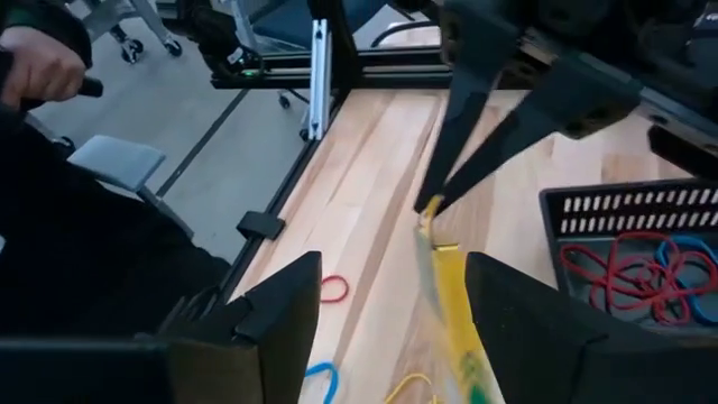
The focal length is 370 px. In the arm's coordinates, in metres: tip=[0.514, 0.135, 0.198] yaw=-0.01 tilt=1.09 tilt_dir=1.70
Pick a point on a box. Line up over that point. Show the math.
Box: at (451, 297)
Where the gripper would land: below the picture
Offset right in the picture ≈ 0.015 m
Offset up in the picture ≈ 0.000 m
Picture right, in the arm's axes = (cos(yaw), sin(yaw)) = (cos(-0.01), sin(-0.01)) = (1.000, -0.010)
Picture up, in the arm's axes = (-sin(yaw), cos(yaw)) = (0.010, 1.000)
Move = offset right × picture right + offset up × picture up = 0.015 × (1.000, -0.010) + 0.000 × (0.010, 1.000) = (0.015, 0.000) m
Target = tip + move = (0.514, 0.135) + (0.015, 0.000) = (0.529, 0.135) m
Length of the move = √(0.015² + 0.000²) = 0.015 m
Lined up already (within 0.02 m)? 0.015 < 0.02, so yes
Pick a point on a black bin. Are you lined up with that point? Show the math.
Black bin: at (628, 246)
Where the gripper would land: below the picture
Offset right in the picture ≈ 0.160 m
Offset up in the picture ≈ 0.108 m
Picture right, in the arm's axes = (cos(yaw), sin(yaw)) = (cos(-0.01), sin(-0.01)) = (1.000, -0.010)
Picture up, in the arm's axes = (-sin(yaw), cos(yaw)) = (0.010, 1.000)
Move = offset right × picture right + offset up × picture up = 0.160 × (1.000, -0.010) + 0.108 × (0.010, 1.000) = (0.161, 0.106) m
Target = tip + move = (0.514, 0.135) + (0.161, 0.106) = (0.675, 0.241) m
Length of the move = √(0.161² + 0.106²) = 0.193 m
Lined up (within 0.02 m)? 0.193 ≥ 0.02, so no
